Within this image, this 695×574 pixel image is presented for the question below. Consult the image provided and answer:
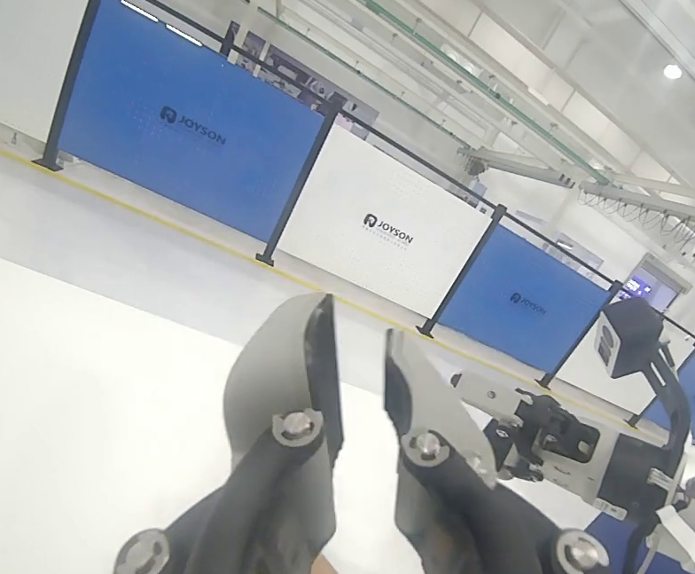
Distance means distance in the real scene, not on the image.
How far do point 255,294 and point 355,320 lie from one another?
0.766 metres

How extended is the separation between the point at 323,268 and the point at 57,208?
1712 mm

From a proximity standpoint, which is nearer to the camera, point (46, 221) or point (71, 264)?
point (71, 264)

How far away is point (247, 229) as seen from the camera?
3161 mm

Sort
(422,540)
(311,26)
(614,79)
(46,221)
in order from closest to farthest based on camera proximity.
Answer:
(422,540), (46,221), (614,79), (311,26)

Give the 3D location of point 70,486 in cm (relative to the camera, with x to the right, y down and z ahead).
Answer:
(-21.1, 15.0, 30.7)

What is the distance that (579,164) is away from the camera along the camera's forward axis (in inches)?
226.77

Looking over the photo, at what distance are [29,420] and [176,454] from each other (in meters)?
0.122

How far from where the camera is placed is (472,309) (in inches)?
140.77

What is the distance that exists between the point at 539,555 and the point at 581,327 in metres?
4.219

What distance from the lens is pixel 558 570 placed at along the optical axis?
6.3cm

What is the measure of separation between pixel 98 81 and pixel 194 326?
1.790 m

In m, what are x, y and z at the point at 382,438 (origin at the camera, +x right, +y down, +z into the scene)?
(0.049, 0.212, 0.577)

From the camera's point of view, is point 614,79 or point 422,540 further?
point 614,79

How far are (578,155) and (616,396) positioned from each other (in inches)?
131.75

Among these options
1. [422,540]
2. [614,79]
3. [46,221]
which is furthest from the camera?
[614,79]

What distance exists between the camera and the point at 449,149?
6.040 metres

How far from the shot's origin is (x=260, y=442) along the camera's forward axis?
0.298 ft

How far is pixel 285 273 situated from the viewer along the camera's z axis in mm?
3193

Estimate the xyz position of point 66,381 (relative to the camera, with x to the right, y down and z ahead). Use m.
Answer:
(-0.271, 0.090, 0.404)

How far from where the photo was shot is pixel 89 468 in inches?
12.97

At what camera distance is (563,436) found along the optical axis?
264mm

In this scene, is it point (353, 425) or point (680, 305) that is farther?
point (680, 305)
